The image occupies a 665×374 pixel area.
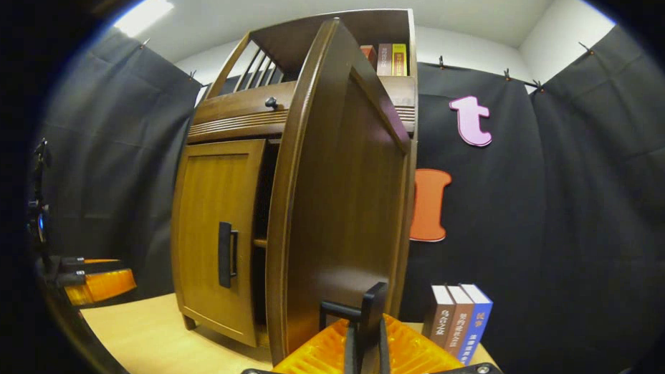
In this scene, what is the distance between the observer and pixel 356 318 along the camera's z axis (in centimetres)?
10.9

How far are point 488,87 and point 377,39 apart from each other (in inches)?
25.26

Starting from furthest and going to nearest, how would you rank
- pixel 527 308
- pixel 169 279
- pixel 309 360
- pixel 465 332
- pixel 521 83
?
pixel 169 279, pixel 521 83, pixel 527 308, pixel 465 332, pixel 309 360

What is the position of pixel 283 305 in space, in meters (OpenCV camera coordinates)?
(-0.030, 0.075, 0.112)

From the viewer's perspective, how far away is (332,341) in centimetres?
9.5

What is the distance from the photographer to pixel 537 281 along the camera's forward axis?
23.35 inches

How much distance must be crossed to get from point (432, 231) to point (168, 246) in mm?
1405

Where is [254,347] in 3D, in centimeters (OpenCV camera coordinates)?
(-25.7, 52.9, 49.5)

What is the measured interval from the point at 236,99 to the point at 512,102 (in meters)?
1.187

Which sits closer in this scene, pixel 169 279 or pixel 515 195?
pixel 515 195

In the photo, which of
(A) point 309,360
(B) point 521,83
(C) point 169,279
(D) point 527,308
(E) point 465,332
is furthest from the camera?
(C) point 169,279

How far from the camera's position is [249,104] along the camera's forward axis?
1.669 feet

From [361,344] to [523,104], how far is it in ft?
4.242

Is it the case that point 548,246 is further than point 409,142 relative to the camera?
Yes

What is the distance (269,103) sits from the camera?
46.3 centimetres

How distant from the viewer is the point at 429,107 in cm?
93.3

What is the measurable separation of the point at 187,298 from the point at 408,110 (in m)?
0.757

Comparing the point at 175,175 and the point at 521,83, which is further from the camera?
the point at 175,175

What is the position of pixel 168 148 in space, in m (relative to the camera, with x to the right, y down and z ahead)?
(-1.000, -0.291, 1.108)

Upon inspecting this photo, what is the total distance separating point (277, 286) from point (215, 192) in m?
0.446

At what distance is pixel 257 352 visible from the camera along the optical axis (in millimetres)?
472

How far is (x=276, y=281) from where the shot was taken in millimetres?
117

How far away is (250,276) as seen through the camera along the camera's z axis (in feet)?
1.402
